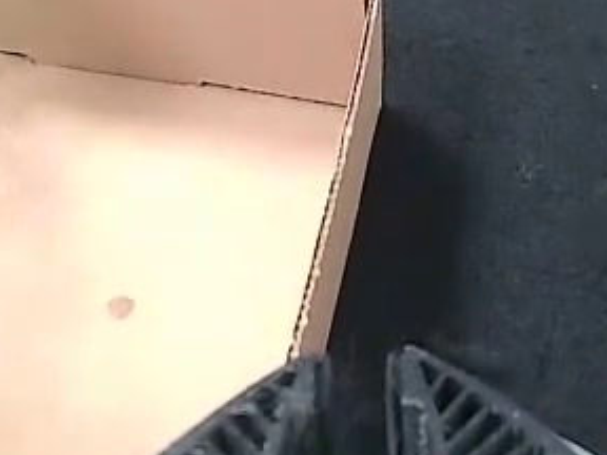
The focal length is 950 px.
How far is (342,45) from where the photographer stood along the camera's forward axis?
0.787 feet

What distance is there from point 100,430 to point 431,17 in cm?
14.5

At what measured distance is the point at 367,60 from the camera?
221 mm

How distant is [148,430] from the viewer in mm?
220

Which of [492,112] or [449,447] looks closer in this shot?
[449,447]

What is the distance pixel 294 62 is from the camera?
0.250 meters

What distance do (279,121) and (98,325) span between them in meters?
0.071

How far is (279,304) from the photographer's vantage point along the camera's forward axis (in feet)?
0.763

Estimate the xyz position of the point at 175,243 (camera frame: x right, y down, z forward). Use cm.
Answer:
(-3.1, 0.4, 24.4)

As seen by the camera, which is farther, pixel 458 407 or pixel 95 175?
pixel 95 175

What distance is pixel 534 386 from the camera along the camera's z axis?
0.717 feet

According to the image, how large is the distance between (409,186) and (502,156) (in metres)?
0.026

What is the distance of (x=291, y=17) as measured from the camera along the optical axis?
23.5 cm

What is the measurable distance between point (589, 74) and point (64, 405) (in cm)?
16.2

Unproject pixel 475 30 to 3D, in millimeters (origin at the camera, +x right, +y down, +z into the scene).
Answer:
(49, -57, 273)

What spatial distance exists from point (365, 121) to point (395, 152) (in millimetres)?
23

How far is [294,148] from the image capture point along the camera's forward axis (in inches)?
10.01

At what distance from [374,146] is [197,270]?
5.8 cm

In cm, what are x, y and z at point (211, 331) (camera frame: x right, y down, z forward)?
(-2.2, 2.5, 23.1)

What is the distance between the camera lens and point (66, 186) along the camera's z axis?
25.6cm
